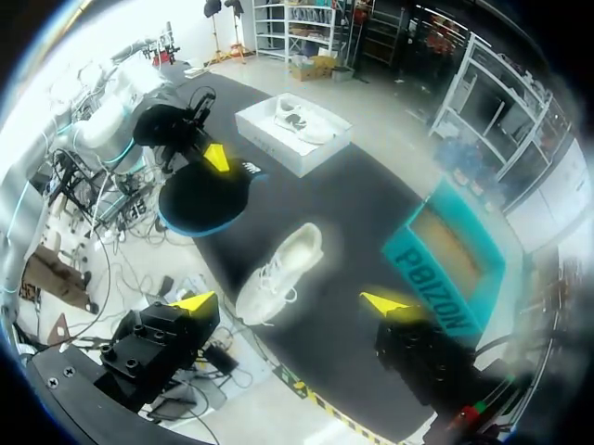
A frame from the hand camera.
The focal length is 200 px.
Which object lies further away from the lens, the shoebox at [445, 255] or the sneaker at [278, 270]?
The shoebox.
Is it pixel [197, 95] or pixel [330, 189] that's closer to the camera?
Pixel [330, 189].
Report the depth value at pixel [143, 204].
57.8 in.
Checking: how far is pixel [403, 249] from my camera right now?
17.4 in.
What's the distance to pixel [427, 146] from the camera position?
76.8 in.
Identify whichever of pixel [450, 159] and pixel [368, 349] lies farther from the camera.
Pixel [450, 159].
